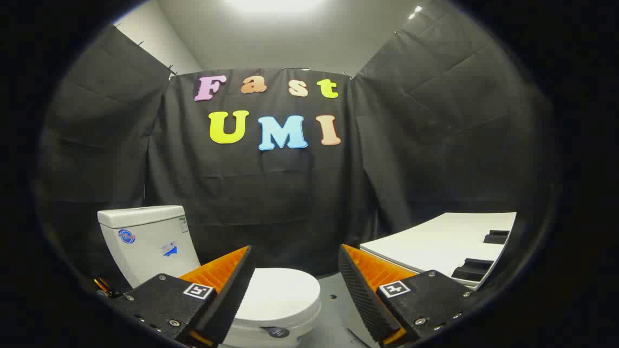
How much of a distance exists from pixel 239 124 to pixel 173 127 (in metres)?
0.57

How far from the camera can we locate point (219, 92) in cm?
129.7

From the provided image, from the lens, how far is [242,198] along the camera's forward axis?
3.858 feet

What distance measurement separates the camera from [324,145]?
1449 mm

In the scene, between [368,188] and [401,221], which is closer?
[401,221]

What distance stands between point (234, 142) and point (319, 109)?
2.673 feet

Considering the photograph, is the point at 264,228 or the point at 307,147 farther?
the point at 307,147

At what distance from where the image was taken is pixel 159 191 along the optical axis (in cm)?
94.8

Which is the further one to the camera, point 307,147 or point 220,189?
point 307,147

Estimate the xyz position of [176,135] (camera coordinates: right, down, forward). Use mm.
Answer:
(-1033, -348, 1076)

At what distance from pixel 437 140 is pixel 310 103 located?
3.715ft

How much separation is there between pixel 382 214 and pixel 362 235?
33.3 cm

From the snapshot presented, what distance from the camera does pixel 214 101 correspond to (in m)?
1.26

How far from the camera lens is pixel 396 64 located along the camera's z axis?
1.02m

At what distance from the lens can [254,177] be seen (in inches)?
48.58

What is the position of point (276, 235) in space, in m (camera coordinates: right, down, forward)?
(-0.232, 0.502, 1.182)

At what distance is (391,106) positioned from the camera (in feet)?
3.71
